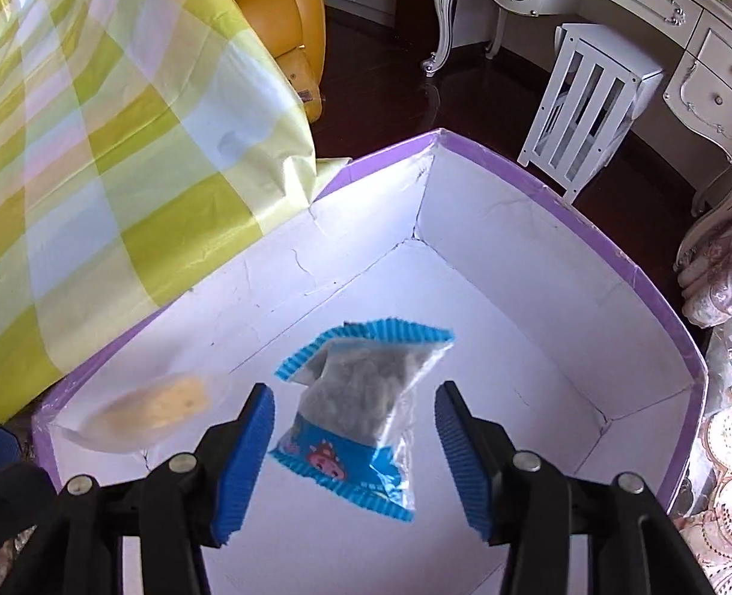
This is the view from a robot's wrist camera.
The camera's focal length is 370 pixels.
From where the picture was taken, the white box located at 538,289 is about 24.9 cm away.
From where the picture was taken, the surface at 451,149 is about 22.5 cm away.
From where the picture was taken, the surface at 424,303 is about 29.0 cm away.
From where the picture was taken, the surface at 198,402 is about 23.6 cm away.
